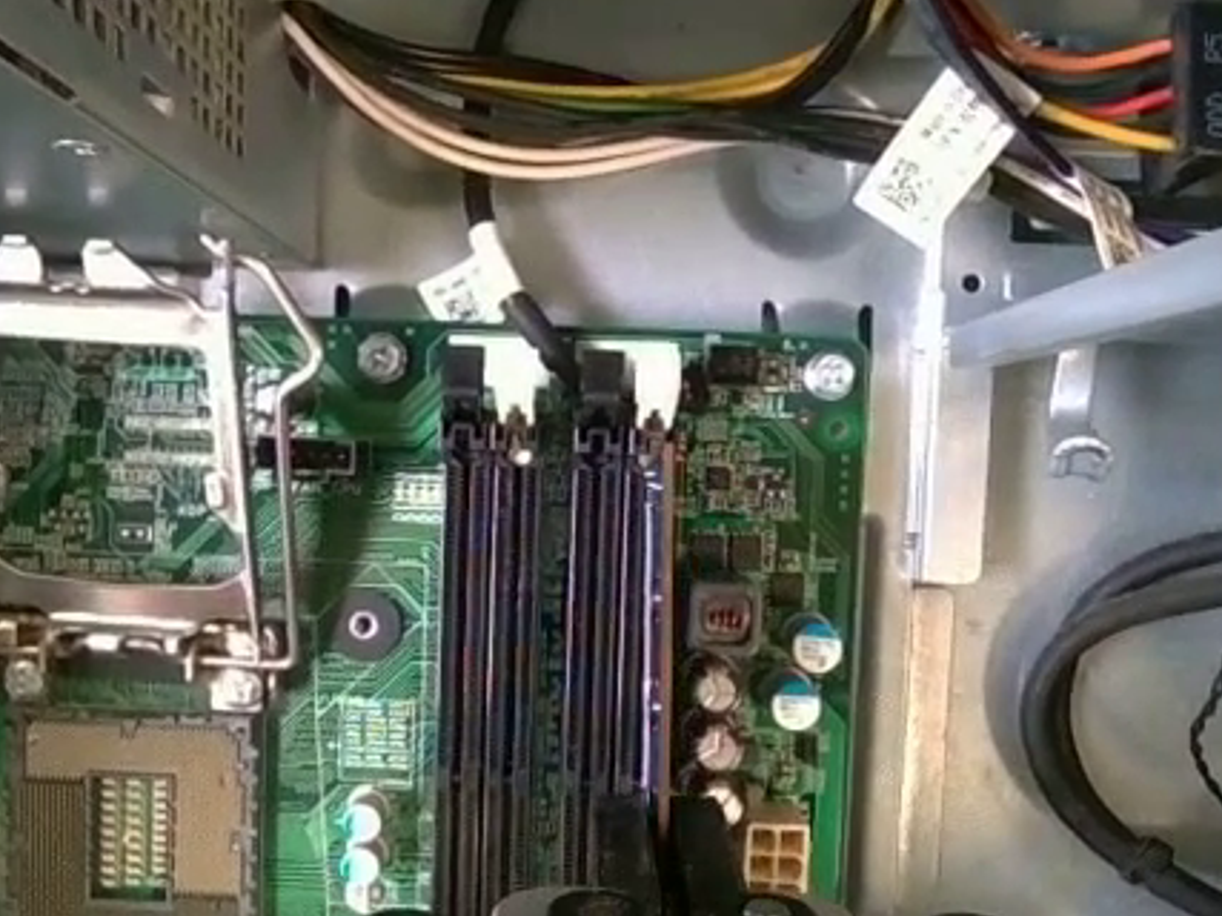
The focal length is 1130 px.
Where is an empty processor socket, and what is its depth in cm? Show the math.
Location: (124, 825)
Edge pixels: (12, 840), (250, 840)
Size in the image = 250 − 12 = 238 px
True size ≈ 3.9 cm
Depth = focal length × true size / size in the image = 1130 × 3.9 / 238 = 18.5 cm
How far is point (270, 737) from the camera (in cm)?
18.7
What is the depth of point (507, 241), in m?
0.191
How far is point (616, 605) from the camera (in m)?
0.169
